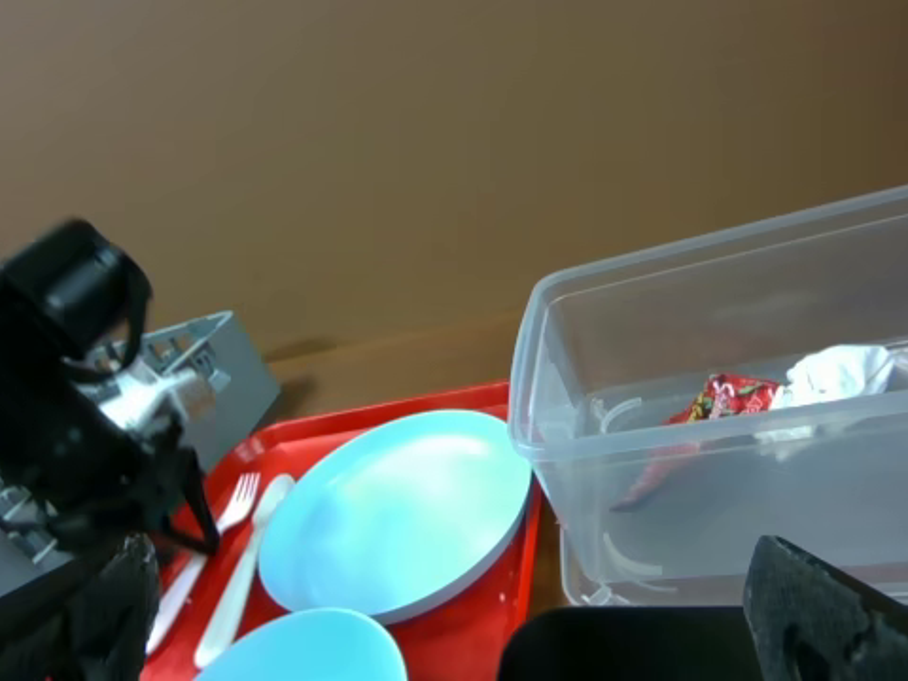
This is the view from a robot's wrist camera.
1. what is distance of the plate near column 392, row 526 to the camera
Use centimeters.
39.4 cm.
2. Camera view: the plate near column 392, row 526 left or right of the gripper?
Left.
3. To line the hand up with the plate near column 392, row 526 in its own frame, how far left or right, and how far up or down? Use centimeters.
Left: 4.0 cm; down: 20.3 cm.
